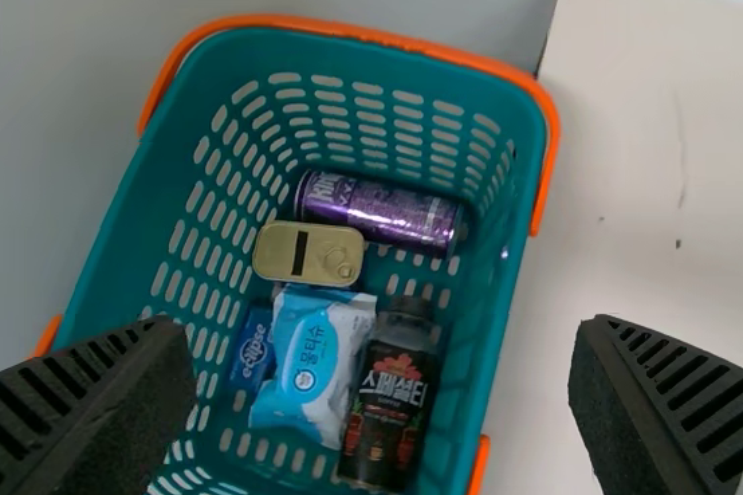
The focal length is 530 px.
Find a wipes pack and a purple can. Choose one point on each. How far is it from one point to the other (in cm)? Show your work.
Wipes pack: pixel (321, 326), depth ≈ 46.4 cm
Purple can: pixel (393, 215), depth ≈ 48.3 cm
Difference across the image ≈ 11.9 cm
Depth difference = 48.3 - 46.4 = 1.9 cm
Total distance = √(difference across the image² + depth difference²) = √(11.9² + 1.9²) = 12.1 cm
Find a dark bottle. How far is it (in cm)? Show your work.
Location: (398, 373)
Edge pixels: (370, 488), (418, 298)
Apparent size = √((418 - 370)² + (488 - 298)²) = 196 px
True size ≈ 16.2 cm
Distance from the camera = focal length × true size / apparent size = 530 × 16.2 / 196 = 43.8 cm
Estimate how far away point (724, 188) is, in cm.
39.7
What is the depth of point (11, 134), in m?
0.424
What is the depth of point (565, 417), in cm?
35.6
